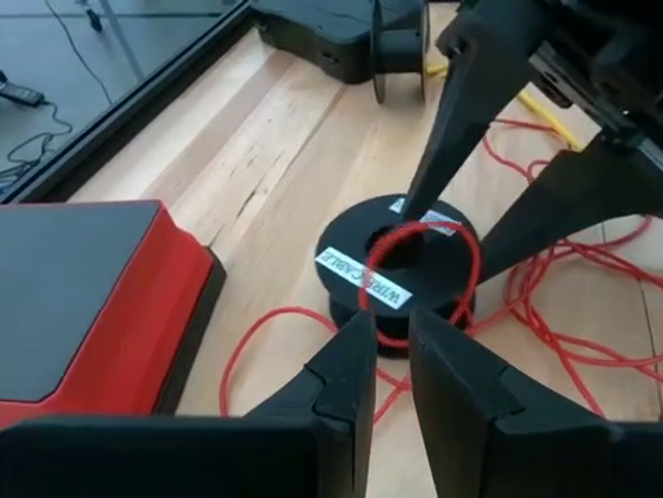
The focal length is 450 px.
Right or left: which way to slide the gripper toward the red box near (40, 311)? Confirmed: left.
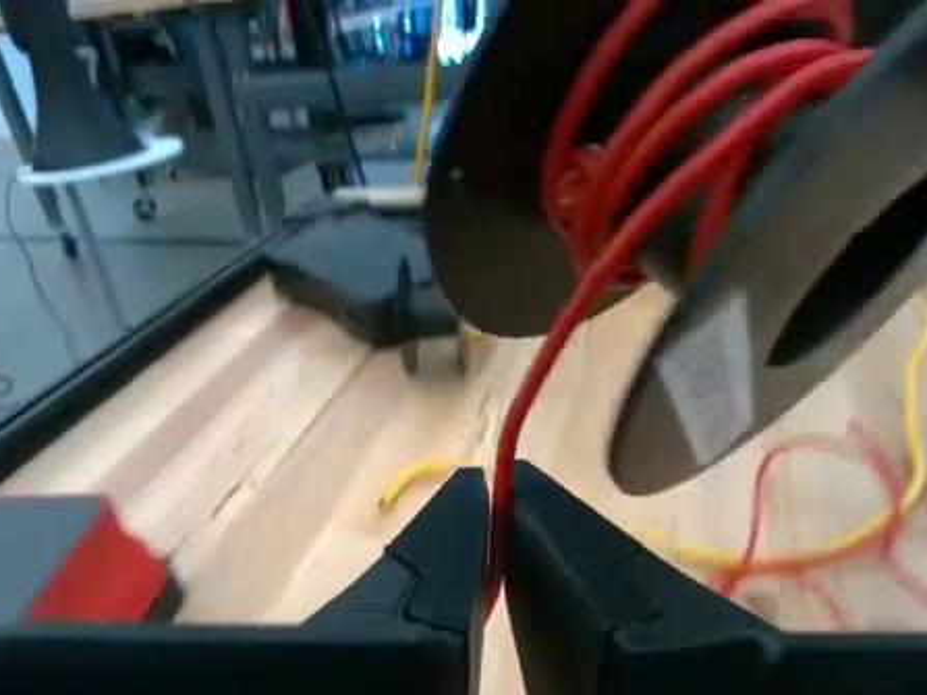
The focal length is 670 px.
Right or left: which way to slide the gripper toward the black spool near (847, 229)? Confirmed: right.
